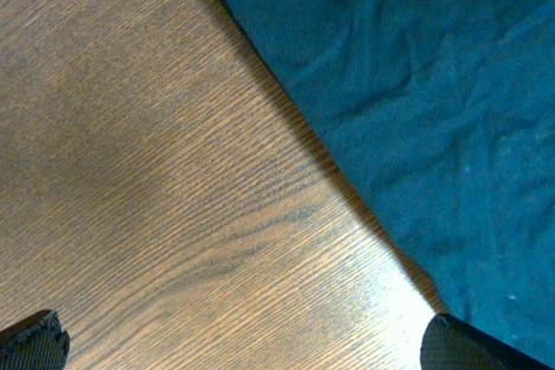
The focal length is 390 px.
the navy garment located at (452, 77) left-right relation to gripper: right
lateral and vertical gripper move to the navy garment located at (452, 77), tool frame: right: 0.100 m, up: 0.044 m
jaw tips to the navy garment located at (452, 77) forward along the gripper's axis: 0.120 m
